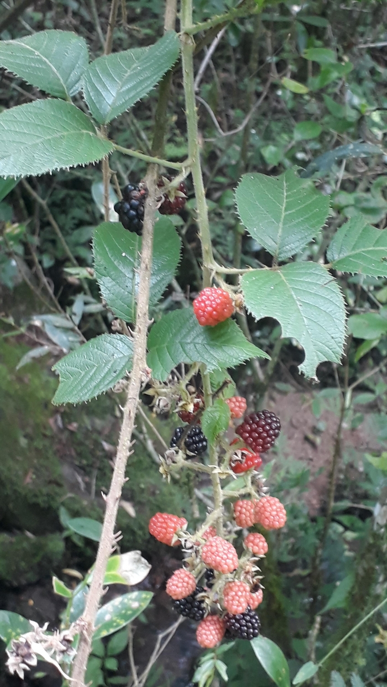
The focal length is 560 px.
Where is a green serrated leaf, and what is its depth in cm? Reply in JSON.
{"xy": [195, 343], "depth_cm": 24.7}
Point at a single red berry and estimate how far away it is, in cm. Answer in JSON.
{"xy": [260, 430], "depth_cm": 26.8}
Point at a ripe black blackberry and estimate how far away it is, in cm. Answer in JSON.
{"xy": [131, 208], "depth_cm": 26.2}
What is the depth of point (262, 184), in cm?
26.2
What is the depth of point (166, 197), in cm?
26.4
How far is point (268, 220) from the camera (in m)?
0.26
